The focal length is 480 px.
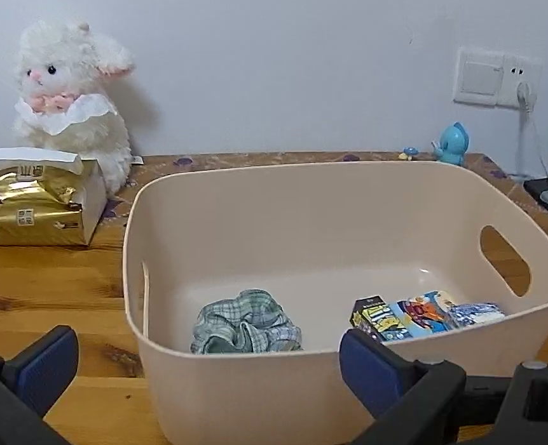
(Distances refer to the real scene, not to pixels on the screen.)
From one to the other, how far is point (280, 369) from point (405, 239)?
267 millimetres

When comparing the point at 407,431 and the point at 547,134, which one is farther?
the point at 547,134

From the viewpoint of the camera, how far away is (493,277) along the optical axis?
15.06 inches

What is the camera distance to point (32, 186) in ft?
1.561

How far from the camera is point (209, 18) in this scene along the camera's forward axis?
60.5cm

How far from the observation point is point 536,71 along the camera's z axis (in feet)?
2.326

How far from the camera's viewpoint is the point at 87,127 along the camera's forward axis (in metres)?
0.523

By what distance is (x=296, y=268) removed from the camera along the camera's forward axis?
0.445 metres

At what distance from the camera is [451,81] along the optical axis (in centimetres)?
70.4

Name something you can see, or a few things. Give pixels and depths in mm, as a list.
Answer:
- beige plastic bin (344,181): 415 mm
- white plush lamb (67,112): 519 mm
- gold tissue pack (35,204): 467 mm
- small blue figurine (452,141): 675 mm
- green plaid scrunchie (245,331): 342 mm

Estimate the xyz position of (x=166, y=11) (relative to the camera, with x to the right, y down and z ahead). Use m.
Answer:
(-0.140, -0.289, 0.591)

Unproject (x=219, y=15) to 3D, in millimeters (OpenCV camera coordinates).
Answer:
(-69, -284, 606)

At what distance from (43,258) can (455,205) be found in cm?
42.4

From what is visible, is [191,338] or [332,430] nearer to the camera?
[332,430]

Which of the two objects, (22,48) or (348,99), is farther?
(348,99)

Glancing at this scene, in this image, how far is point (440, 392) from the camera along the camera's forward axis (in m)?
0.087

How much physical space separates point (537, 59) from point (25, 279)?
835 millimetres

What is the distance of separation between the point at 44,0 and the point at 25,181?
275 mm
